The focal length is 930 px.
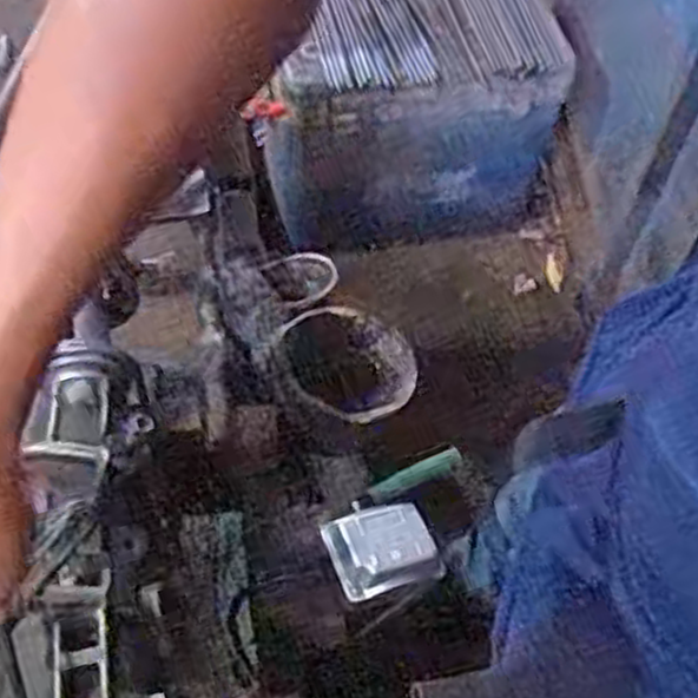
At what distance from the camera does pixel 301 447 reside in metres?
0.80

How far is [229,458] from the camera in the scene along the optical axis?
0.77 metres

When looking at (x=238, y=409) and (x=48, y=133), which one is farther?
(x=238, y=409)

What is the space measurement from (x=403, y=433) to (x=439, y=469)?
0.146 ft

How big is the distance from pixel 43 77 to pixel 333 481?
53.8 centimetres

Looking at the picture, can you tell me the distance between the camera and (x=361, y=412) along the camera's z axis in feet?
2.67

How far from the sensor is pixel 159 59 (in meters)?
0.32

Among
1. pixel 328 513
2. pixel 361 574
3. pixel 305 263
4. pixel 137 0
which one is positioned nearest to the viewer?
pixel 137 0

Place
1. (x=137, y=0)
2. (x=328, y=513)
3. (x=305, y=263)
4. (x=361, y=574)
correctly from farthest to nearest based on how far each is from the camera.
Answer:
(x=305, y=263), (x=328, y=513), (x=361, y=574), (x=137, y=0)

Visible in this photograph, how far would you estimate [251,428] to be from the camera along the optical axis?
0.78 metres

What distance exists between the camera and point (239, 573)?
2.538ft

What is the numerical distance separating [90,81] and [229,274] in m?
0.53

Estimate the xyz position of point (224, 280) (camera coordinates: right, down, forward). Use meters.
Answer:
(-0.112, -0.061, 0.842)

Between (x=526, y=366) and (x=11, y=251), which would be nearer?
(x=11, y=251)

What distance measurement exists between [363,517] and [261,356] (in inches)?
6.50

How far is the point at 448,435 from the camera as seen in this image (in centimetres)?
82.8

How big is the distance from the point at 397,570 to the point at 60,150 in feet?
1.64

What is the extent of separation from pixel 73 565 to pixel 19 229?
335 millimetres

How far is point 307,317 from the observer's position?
84.1 centimetres

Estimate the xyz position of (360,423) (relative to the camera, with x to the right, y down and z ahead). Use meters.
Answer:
(0.010, 0.066, 0.813)

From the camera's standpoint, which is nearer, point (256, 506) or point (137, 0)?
point (137, 0)

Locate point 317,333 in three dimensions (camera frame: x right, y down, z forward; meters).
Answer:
(-0.028, -0.013, 0.838)

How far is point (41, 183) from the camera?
0.32 m
